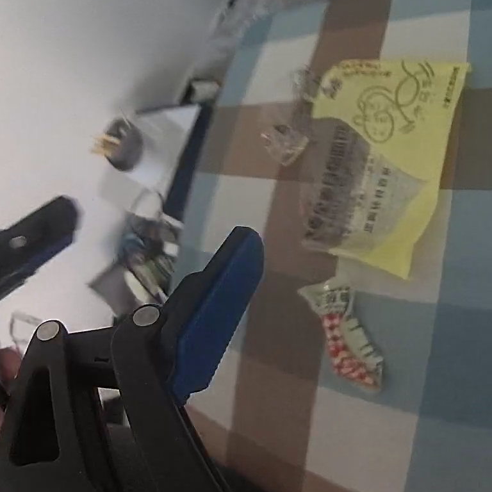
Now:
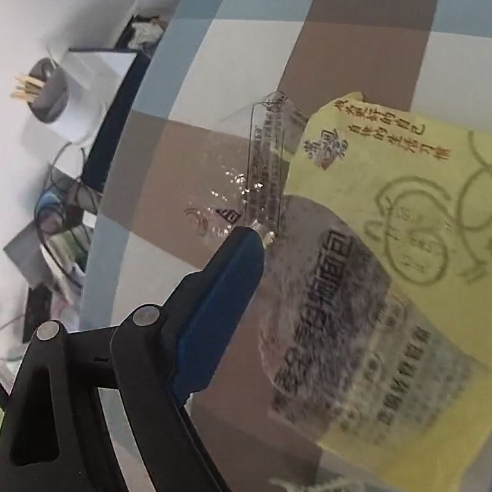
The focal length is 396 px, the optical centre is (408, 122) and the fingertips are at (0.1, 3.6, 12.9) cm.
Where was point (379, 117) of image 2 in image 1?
[357, 65]
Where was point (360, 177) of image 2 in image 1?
[348, 96]
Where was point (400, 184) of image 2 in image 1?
[368, 91]
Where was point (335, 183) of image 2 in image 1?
[337, 103]
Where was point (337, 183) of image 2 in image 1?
[338, 103]
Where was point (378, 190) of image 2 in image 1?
[357, 99]
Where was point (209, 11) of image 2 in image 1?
[258, 40]
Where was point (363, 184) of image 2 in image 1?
[350, 98]
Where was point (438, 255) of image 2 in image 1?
[389, 122]
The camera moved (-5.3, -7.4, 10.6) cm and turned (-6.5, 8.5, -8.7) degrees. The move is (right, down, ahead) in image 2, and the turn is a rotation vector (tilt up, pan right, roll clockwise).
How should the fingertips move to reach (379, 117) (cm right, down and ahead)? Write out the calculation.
Same point in image 1: (357, 65)
Lens distortion: small
Without the rotation = (357, 65) rotated by (6.5, -8.5, 8.7) degrees = (307, 4)
Shift in y = 4 - 117 = -113 px
Pixels from centre = 4 - 122 = -118 px
Depth = (focal length * move down - pixels from centre * move ahead) / shift = (396 * (-7.4) - (-118) * 10.6) / (-113) = (-2930.4 - (-1250.8)) / (-113) = -1679.6 / (-113) = 14.9 cm
Right of the camera = (x - centre x) * depth / focal length = (379 - 408) * 14.9 / 396 = -1.1 cm
Down from the camera = (y - centre y) * depth / focal length = (117 - 122) * 14.9 / 396 = -0.2 cm
Offset = (right, down, depth) - fingertips = (-1.1, -0.2, 14.9) - (0.1, 3.6, 12.9) = (-1.2, -3.8, 2.0) cm
Between the fingers? no
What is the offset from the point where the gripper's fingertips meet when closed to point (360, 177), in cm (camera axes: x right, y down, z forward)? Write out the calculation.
Same point in image 1: (348, 96)
Lens distortion: small
Without the rotation = (348, 96) rotated by (6.5, -8.5, 8.7) degrees = (293, 35)
Shift in y = 35 - 177 = -142 px
Pixels from centre = 35 - 122 = -87 px
Depth = (focal length * move down - pixels from centre * move ahead) / shift = (396 * (-7.4) - (-87) * 10.6) / (-142) = (-2930.4 - (-922.2)) / (-142) = -2008.2 / (-142) = 14.1 cm
Right of the camera = (x - centre x) * depth / focal length = (360 - 408) * 14.1 / 396 = -1.7 cm
Down from the camera = (y - centre y) * depth / focal length = (177 - 122) * 14.1 / 396 = 2.0 cm
Offset = (right, down, depth) - fingertips = (-1.7, 2.0, 14.1) - (0.1, 3.6, 12.9) = (-1.8, -1.6, 1.2) cm
Between the fingers? no
